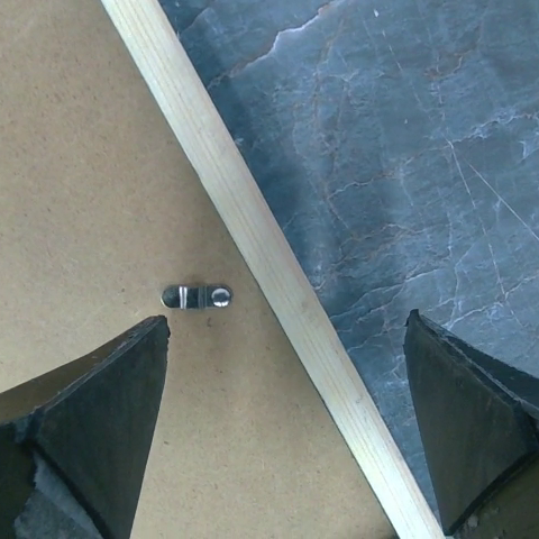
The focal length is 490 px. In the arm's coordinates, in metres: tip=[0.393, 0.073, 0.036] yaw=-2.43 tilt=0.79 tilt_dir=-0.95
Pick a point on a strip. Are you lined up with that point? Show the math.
Strip: at (271, 268)
Going straight down, the gripper lands at: (282, 317)
Offset right in the image ≈ -0.003 m
Offset up in the image ≈ 0.016 m
Image right, in the arm's axes = (cos(yaw), sin(yaw)) = (cos(-2.43), sin(-2.43)) = (-0.757, -0.653)
Image up, in the arm's axes = (-sin(yaw), cos(yaw)) = (0.653, -0.757)
Move = offset right × image right + offset up × image up = -0.003 × (-0.757, -0.653) + 0.016 × (0.653, -0.757) = (0.013, -0.010) m
Goal = tip + move = (0.393, 0.073) + (0.013, -0.010) = (0.406, 0.063) m
Length of the move = √(0.013² + (-0.010)²) = 0.016 m
Lined up (within 0.02 m)? 0.016 < 0.02, so yes
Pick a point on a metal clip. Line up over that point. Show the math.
Metal clip: at (195, 298)
Going straight down, the gripper lands at: (282, 317)
Offset right in the image ≈ -0.029 m
Offset up in the image ≈ 0.005 m
Image right, in the arm's axes = (cos(yaw), sin(yaw)) = (cos(-2.43), sin(-2.43)) = (-0.757, -0.653)
Image up, in the arm's axes = (-sin(yaw), cos(yaw)) = (0.653, -0.757)
Move = offset right × image right + offset up × image up = -0.029 × (-0.757, -0.653) + 0.005 × (0.653, -0.757) = (0.025, 0.015) m
Goal = tip + move = (0.393, 0.073) + (0.025, 0.015) = (0.418, 0.088) m
Length of the move = √(0.025² + 0.015²) = 0.029 m
Already lined up (within 0.02 m)? 0.029 ≥ 0.02, so no
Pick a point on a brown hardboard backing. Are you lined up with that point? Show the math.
Brown hardboard backing: at (17, 216)
Going straight down, the gripper lands at: (282, 317)
Offset right in the image ≈ -0.088 m
Offset up in the image ≈ 0.033 m
Image right, in the arm's axes = (cos(yaw), sin(yaw)) = (cos(-2.43), sin(-2.43)) = (-0.757, -0.653)
Image up, in the arm's axes = (-sin(yaw), cos(yaw)) = (0.653, -0.757)
Move = offset right × image right + offset up × image up = -0.088 × (-0.757, -0.653) + 0.033 × (0.653, -0.757) = (0.088, 0.032) m
Goal = tip + move = (0.393, 0.073) + (0.088, 0.032) = (0.481, 0.105) m
Length of the move = √(0.088² + 0.032²) = 0.094 m
Lined up (within 0.02 m)? 0.094 ≥ 0.02, so no
